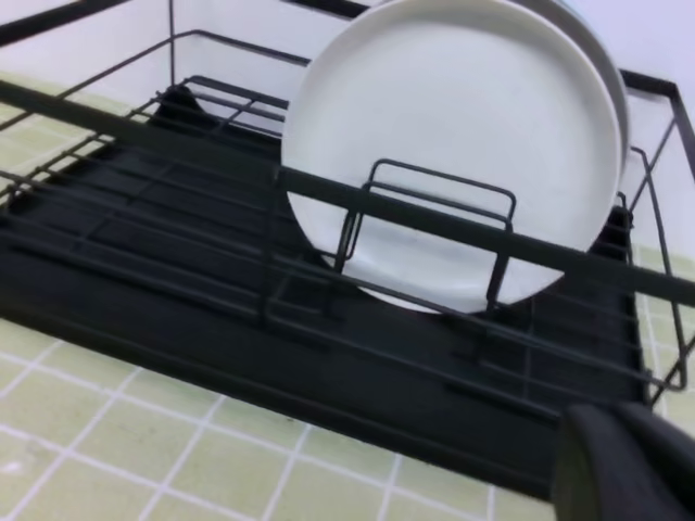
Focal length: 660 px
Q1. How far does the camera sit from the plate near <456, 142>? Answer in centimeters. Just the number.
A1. 38.9

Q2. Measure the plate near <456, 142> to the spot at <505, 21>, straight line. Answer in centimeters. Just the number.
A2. 7.1

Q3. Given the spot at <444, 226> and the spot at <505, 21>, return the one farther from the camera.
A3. spot at <505, 21>

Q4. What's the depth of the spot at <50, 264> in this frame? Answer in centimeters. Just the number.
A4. 38.1

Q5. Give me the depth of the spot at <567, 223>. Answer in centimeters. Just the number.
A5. 39.5

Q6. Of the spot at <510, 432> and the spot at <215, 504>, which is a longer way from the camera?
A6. spot at <510, 432>

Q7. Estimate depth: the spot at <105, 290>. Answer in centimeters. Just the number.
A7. 37.2

